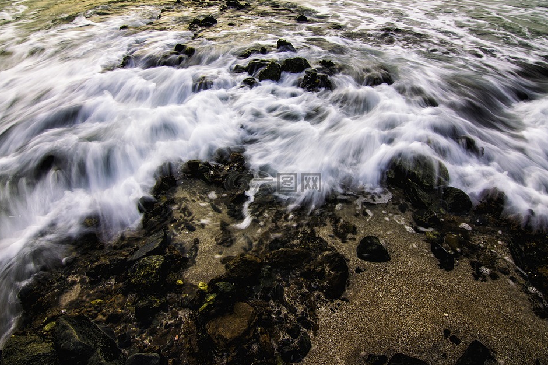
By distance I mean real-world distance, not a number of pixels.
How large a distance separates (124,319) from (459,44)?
35.1 ft

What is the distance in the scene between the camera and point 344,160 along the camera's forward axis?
407 cm

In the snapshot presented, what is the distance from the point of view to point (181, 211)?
11.1 ft

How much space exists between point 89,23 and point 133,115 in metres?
8.65

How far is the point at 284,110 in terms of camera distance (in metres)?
5.22

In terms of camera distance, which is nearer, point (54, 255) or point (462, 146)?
point (54, 255)

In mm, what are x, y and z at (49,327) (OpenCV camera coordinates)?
(-1933, 1254, 2320)

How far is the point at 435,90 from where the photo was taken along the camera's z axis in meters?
5.66

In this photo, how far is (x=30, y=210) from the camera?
344 cm

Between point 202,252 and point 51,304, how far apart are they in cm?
142

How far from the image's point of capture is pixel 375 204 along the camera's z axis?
11.1 feet

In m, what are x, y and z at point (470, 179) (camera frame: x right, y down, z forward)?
(2.66, -0.04, 3.66)

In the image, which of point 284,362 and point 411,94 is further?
point 411,94

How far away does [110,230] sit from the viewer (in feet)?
10.5

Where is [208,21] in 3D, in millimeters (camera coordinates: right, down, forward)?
(-2335, -5715, 9603)

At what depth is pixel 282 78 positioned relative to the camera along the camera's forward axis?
6.10 metres

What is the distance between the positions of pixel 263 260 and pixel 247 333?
2.36 ft

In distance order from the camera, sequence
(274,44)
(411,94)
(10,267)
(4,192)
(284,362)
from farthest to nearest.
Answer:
(274,44) > (411,94) > (4,192) > (10,267) > (284,362)

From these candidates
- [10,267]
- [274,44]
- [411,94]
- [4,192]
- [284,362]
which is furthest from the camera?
[274,44]

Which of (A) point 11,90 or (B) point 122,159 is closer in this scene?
(B) point 122,159

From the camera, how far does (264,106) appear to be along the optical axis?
17.4 ft

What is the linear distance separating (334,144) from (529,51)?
790 centimetres

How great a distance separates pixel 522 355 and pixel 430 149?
266 cm
